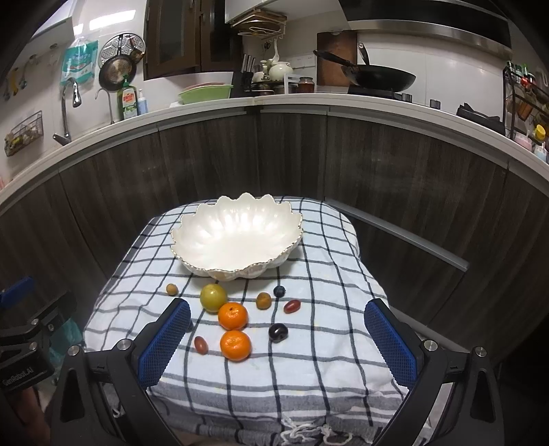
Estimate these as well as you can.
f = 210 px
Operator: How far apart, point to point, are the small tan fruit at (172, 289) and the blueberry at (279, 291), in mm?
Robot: 201 millimetres.
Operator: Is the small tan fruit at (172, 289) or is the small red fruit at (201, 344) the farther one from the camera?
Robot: The small tan fruit.
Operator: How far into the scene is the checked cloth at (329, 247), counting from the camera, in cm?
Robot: 46.1 centimetres.
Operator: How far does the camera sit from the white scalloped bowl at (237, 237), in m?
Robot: 0.505 metres.
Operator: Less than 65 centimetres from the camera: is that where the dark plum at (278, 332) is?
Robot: Yep.
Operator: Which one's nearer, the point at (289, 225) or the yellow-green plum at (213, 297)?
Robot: The yellow-green plum at (213, 297).
